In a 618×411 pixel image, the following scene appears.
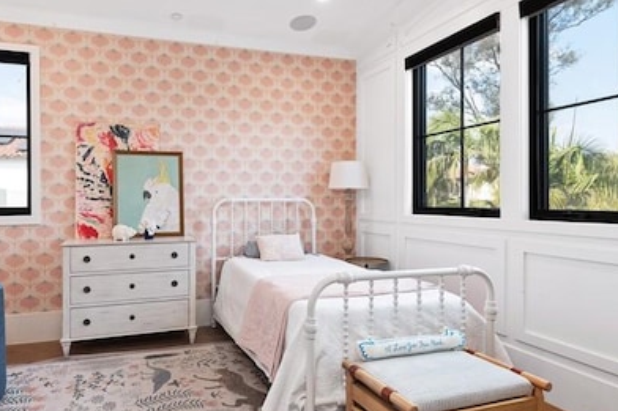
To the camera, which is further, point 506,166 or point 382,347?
point 506,166

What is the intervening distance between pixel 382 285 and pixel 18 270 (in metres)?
2.89

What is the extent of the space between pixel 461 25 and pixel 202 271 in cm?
292

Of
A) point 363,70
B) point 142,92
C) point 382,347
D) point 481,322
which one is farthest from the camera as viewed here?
point 363,70

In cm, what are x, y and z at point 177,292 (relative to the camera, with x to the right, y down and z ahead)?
(-109, 71, 349)

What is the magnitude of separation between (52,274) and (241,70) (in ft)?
8.33

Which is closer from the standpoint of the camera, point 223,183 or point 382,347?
point 382,347

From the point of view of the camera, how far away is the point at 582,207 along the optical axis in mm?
2869

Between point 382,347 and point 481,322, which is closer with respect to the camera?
point 382,347

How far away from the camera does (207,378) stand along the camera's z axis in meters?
2.89

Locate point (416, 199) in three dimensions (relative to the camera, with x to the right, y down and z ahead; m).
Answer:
(0.92, -0.05, 4.14)

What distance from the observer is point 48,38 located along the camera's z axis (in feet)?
11.2

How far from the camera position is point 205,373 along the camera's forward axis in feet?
9.72

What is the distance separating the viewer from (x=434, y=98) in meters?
3.99

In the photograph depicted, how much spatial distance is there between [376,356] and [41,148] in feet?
10.1

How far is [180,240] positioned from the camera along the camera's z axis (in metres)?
3.51

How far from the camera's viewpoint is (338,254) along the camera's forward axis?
4.68 meters

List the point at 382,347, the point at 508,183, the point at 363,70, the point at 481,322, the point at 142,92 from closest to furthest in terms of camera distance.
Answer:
the point at 382,347, the point at 481,322, the point at 508,183, the point at 142,92, the point at 363,70

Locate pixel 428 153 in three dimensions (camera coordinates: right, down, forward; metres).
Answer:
(0.99, -0.45, 4.08)

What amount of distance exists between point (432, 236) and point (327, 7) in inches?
82.9

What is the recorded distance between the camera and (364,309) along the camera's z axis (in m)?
2.40

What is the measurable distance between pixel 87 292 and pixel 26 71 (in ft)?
6.33

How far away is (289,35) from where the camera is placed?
4.23 m
